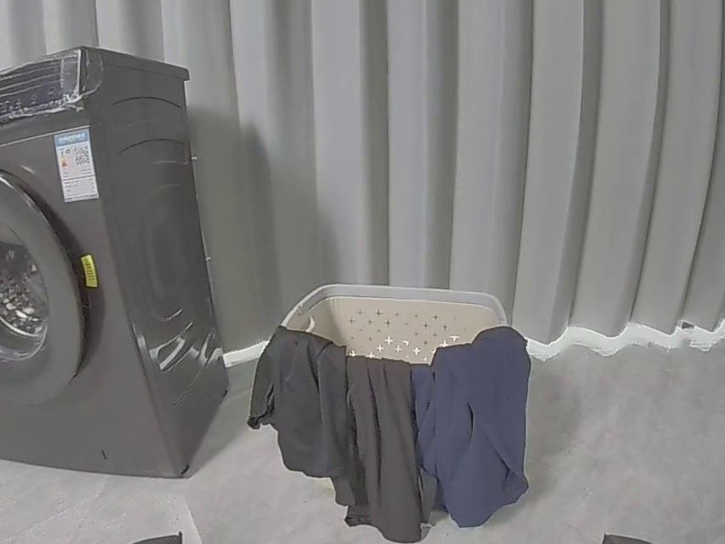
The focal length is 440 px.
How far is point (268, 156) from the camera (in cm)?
111.6
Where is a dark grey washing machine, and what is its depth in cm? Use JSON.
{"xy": [50, 263], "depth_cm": 62.7}
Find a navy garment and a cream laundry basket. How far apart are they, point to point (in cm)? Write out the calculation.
Navy garment: pixel (475, 424), depth ≈ 66.4 cm
Cream laundry basket: pixel (398, 320), depth ≈ 93.4 cm
Gap in the image plane ≈ 19.2 cm
Depth gap = 93.4 − 66.4 = 27.0 cm
Straight-line distance = √(gap in the image plane² + depth gap²) = √(19.2² + 27.0²) = 33.1 cm
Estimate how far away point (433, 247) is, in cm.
125.2
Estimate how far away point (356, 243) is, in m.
1.236
